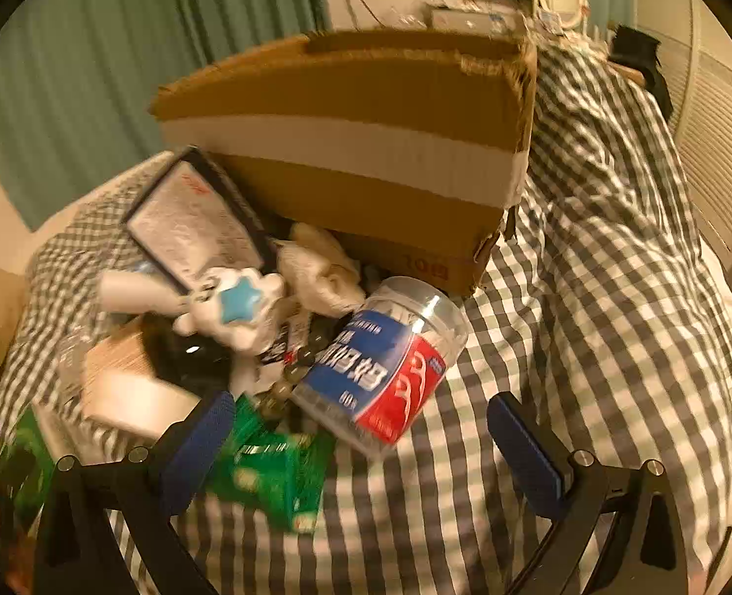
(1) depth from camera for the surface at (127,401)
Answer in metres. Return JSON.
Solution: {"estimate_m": 0.117}
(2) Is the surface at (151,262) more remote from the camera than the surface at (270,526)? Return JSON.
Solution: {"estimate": true}
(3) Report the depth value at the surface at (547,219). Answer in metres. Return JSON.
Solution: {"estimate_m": 0.235}
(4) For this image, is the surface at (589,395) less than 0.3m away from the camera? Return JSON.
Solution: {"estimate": true}
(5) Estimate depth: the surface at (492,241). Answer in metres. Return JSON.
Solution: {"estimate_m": 0.147}
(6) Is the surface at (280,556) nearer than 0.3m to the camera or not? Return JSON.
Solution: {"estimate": true}
